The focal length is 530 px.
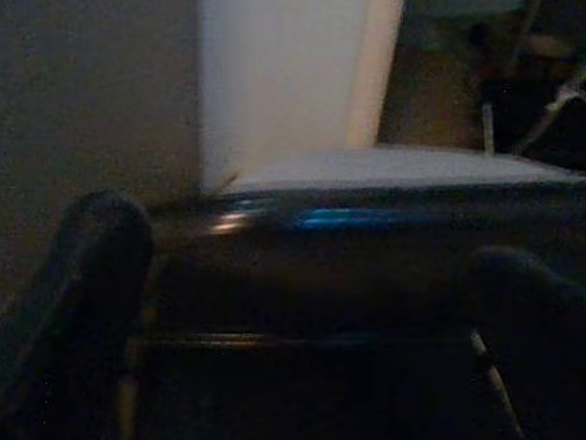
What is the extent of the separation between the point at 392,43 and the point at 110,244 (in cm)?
85.5

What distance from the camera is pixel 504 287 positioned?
94mm

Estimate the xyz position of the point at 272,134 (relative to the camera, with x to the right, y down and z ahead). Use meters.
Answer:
(-0.038, -0.154, 0.949)

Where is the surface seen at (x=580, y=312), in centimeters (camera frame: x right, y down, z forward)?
(4.0, 1.3, 7.5)

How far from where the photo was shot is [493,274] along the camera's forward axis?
3.87 inches

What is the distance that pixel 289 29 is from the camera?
0.844 meters

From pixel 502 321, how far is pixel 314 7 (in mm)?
809

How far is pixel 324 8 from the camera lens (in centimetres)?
82.4

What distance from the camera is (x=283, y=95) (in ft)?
2.971

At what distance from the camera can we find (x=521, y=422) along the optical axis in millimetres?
89

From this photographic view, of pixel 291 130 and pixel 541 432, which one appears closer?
pixel 541 432

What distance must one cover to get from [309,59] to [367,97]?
12.0cm

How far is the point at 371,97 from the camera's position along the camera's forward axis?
0.898 m

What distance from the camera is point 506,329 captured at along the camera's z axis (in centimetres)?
9.4

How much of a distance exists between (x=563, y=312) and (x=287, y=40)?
2.740 ft

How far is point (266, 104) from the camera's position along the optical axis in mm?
917

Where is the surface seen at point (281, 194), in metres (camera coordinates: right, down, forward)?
(-0.005, -0.011, 0.220)

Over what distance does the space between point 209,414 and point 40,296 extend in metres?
0.477
